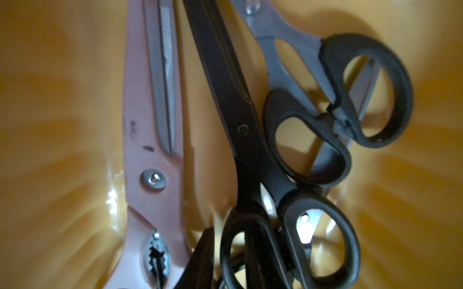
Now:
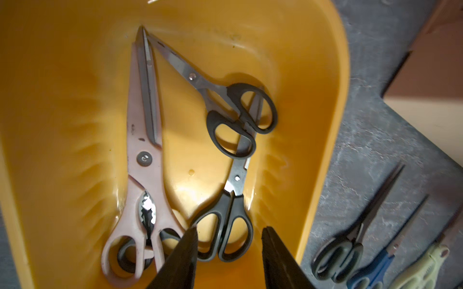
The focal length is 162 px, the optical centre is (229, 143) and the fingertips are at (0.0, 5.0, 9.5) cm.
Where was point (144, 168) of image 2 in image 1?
[152, 195]
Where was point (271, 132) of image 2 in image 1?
[387, 146]
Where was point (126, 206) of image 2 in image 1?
[126, 251]
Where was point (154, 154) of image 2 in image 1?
[169, 173]
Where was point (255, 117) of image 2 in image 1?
[358, 110]
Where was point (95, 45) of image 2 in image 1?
out of view
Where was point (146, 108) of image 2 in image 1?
[157, 90]
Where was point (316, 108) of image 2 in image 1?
out of view
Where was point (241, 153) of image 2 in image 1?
[318, 176]
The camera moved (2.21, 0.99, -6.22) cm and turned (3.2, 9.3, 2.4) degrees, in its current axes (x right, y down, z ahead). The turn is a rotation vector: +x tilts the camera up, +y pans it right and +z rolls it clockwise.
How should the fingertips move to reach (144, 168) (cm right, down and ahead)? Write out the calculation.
Match in image 1: (152, 195)
Lens distortion: small
Without the rotation = (152, 195) rotated by (-3.2, -9.3, -2.4) degrees = (117, 215)
Parallax in y = 215 - 168 = 47 px
Pixels from centre = 215 - 143 = 72 px
Depth = (focal length × move down - pixels from centre × move ahead) / parallax = (162 × 0.99 - 72 × (-6.22)) / 47 = (160.38 - (-447.84)) / 47 = 608.22 / 47 = 12.9 cm
Right of the camera = (x - centre x) × depth / focal length = (144 - 229) × 12.9 / 162 = -6.8 cm
Down from the camera = (y - centre y) × depth / focal length = (168 - 143) × 12.9 / 162 = 2.0 cm
Offset = (right, down, depth) - fingertips = (-6.8, 2.0, 12.9) - (0.0, 5.0, 9.5) = (-6.8, -3.0, 3.4) cm
Would the fingertips close on that exact spot? no
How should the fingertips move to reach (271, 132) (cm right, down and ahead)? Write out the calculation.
Match in image 1: (387, 146)
Lens distortion: small
Without the rotation = (387, 146) rotated by (-3.2, -9.3, -2.4) degrees = (343, 149)
Parallax in x = 343 - 271 = 72 px
Pixels from centre = 343 - 229 = 114 px
Depth = (focal length × move right - pixels from centre × move ahead) / parallax = (162 × 2.21 - 114 × (-6.22)) / 72 = (358.02 - (-709.08)) / 72 = 1067.1 / 72 = 14.8 cm
Right of the camera = (x - centre x) × depth / focal length = (271 - 229) × 14.8 / 162 = 3.8 cm
Down from the camera = (y - centre y) × depth / focal length = (132 - 143) × 14.8 / 162 = -1.0 cm
Offset = (right, down, depth) - fingertips = (3.8, -1.0, 14.8) - (0.0, 5.0, 9.5) = (3.8, -6.0, 5.3) cm
Would the fingertips close on that exact spot? no
